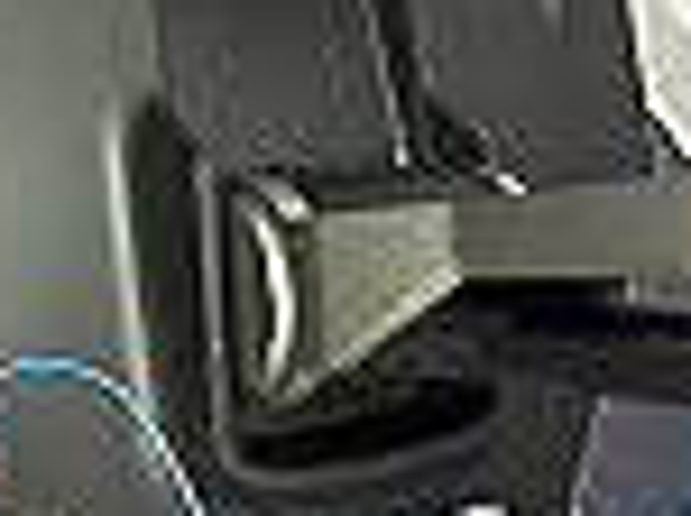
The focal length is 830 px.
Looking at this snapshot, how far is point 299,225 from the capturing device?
389mm

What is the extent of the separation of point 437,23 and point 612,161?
7.71 inches

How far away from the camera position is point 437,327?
35.7 cm

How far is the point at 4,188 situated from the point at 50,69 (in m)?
0.070

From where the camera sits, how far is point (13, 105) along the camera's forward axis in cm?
40.9

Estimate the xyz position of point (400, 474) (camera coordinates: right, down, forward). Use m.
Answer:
(0.033, 0.137, 0.534)

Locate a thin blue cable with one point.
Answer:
[32, 363]

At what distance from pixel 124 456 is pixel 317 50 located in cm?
30.5

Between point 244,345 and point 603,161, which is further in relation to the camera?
point 603,161

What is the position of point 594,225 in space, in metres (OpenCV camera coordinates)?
(0.079, -0.010, 0.287)

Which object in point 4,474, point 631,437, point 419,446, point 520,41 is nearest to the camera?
point 4,474

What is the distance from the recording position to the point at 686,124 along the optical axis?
1204mm

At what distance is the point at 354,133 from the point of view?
589 mm

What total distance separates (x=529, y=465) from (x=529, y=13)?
33.2 cm

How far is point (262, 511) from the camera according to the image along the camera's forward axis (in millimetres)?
470

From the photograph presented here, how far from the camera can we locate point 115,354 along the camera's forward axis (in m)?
0.429

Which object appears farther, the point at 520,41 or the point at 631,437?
the point at 631,437

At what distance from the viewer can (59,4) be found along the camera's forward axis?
42.7 centimetres
